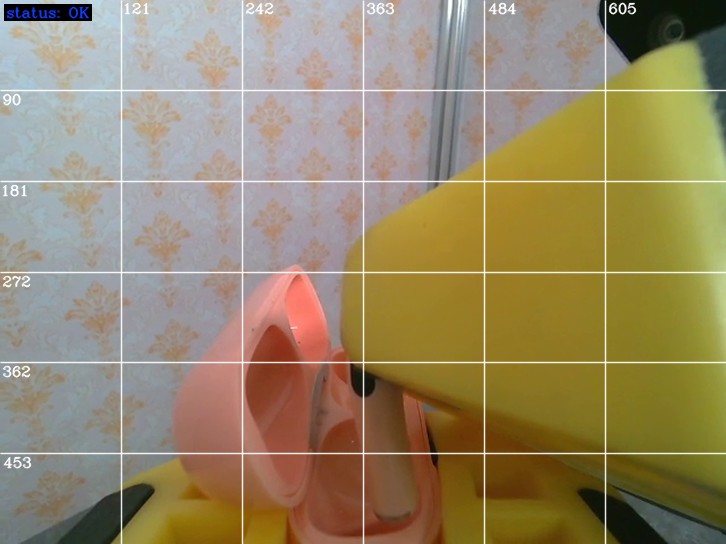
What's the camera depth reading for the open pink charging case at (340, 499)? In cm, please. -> 6.5
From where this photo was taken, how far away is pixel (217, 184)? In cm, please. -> 50.8
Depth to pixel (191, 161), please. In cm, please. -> 48.0
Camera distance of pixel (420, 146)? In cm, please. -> 75.8
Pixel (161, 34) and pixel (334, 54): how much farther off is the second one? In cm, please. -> 15.4
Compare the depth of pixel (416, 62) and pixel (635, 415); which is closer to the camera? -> pixel (635, 415)
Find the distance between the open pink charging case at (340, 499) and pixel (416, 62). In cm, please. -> 73.9
